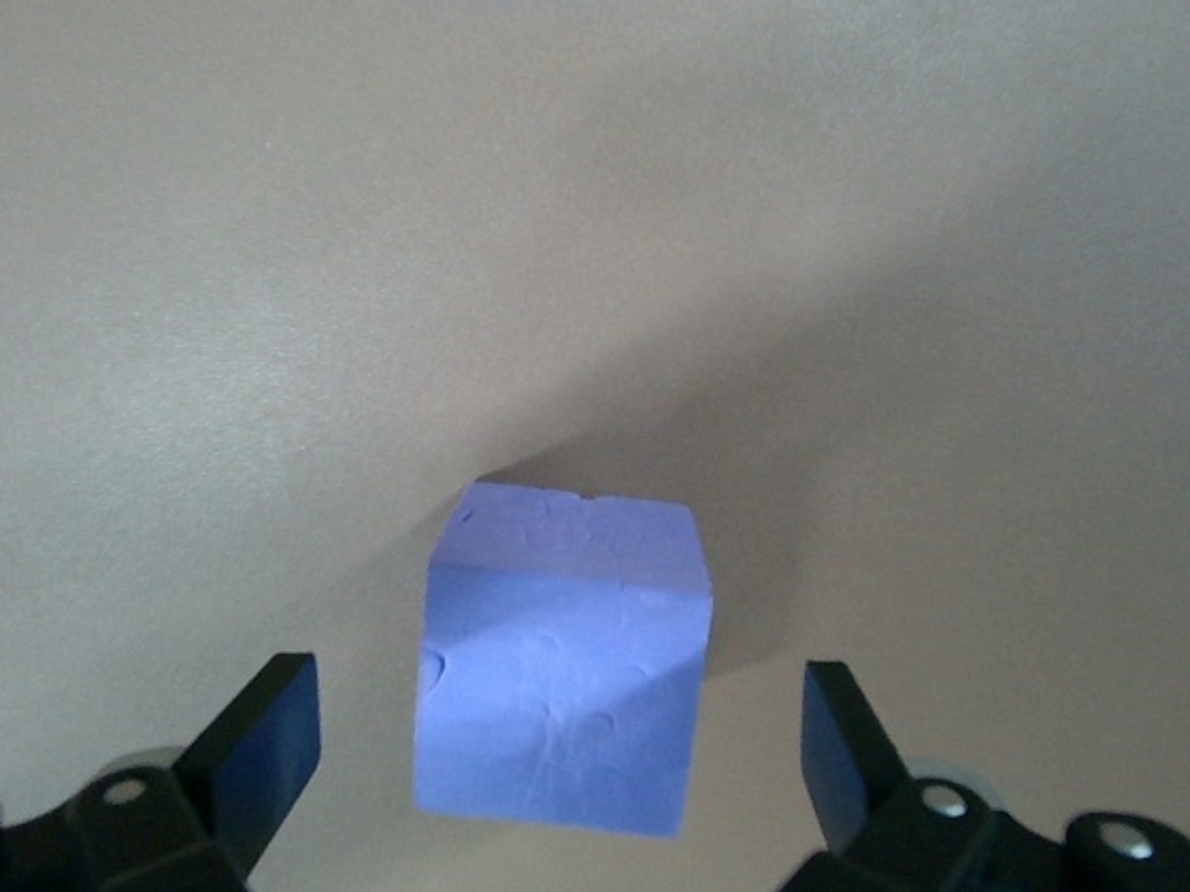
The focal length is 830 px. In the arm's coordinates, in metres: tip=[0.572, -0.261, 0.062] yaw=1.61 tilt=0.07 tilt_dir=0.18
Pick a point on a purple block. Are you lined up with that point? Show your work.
Purple block: pixel (567, 635)
Where the gripper would land: (563, 679)
Gap right in the picture ≈ 0.001 m
Gap up in the picture ≈ 0.010 m
Picture right, in the arm's axes = (cos(yaw), sin(yaw)) = (cos(1.61), sin(1.61)) = (-0.039, 0.999)
Picture up, in the arm's axes = (-sin(yaw), cos(yaw)) = (-0.999, -0.039)
Move = gap right × picture right + gap up × picture up = 0.001 × (-0.039, 0.999) + 0.010 × (-0.999, -0.039) = (-0.010, 0.001) m
Target = tip + move = (0.572, -0.261) + (-0.010, 0.001) = (0.562, -0.260) m
Distance to move = √((-0.010)² + 0.001²) = 0.010 m
Lined up (within 0.02 m)? 0.010 < 0.02, so yes
